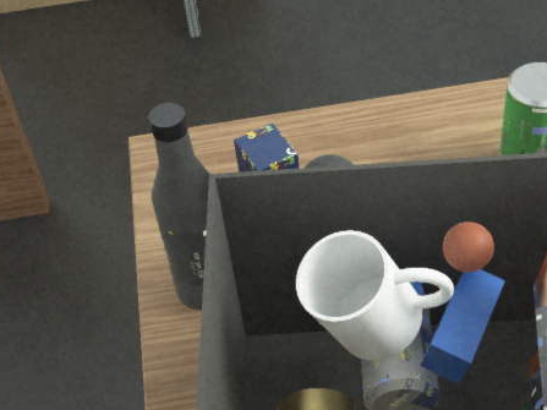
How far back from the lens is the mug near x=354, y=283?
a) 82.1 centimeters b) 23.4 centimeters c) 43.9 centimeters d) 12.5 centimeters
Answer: a)
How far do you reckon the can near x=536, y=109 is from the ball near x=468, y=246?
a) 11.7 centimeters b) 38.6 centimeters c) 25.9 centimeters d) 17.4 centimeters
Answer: c)
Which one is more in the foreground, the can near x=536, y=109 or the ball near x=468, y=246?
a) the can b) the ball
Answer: b)
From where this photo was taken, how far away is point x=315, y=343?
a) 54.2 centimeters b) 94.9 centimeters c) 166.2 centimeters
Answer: b)
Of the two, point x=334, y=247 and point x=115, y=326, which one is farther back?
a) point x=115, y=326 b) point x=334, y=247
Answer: a)
